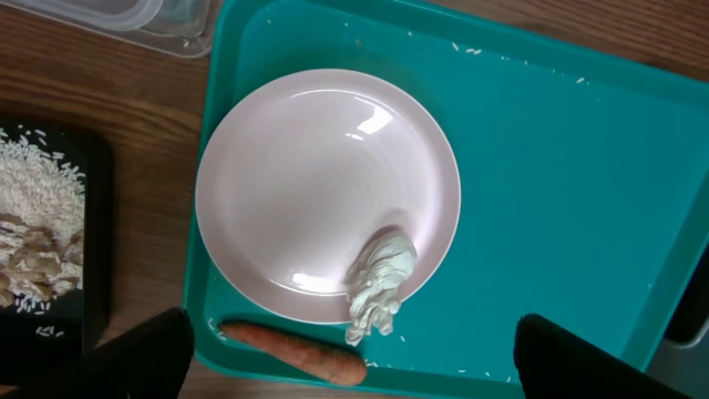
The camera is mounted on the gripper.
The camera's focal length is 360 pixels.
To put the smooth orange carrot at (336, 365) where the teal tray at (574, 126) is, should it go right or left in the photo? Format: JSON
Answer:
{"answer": "right"}
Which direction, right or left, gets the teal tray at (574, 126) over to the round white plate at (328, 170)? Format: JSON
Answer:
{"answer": "left"}
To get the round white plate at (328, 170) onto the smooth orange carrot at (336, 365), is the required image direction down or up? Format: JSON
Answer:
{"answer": "down"}
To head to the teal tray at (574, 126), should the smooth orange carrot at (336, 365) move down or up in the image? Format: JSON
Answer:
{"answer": "up"}
